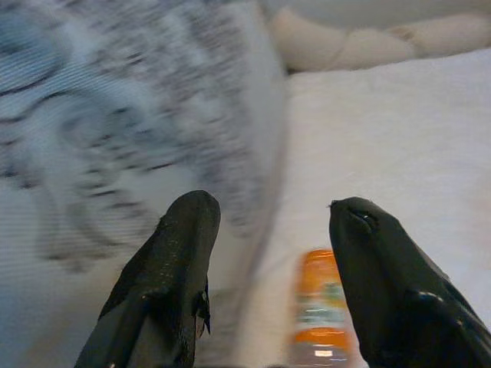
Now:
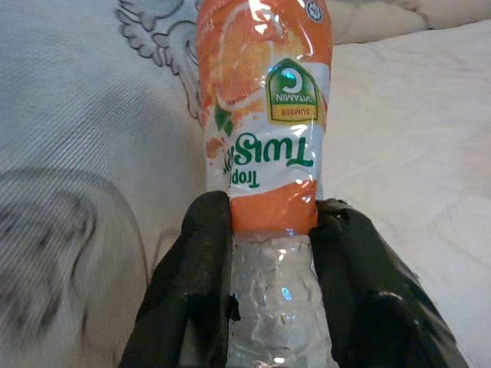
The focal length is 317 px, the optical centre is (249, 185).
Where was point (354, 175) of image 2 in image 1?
hidden
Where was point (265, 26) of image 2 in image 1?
out of view
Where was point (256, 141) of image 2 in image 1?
out of view
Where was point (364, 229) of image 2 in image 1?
on the gripper
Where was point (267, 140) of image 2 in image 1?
out of view
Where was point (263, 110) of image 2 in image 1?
out of view
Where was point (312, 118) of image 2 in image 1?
moved
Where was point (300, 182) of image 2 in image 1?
moved
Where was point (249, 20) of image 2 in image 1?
out of view
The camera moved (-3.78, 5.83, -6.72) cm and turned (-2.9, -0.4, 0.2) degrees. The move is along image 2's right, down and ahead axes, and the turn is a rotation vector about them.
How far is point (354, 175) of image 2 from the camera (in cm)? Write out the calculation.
Match in image 1: hidden, so can't triangulate
Estimated depth ≈ 48.5 cm
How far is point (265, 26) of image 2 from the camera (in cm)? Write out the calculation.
Match in image 1: out of view, so can't triangulate
Estimated depth ≈ 9.8 cm
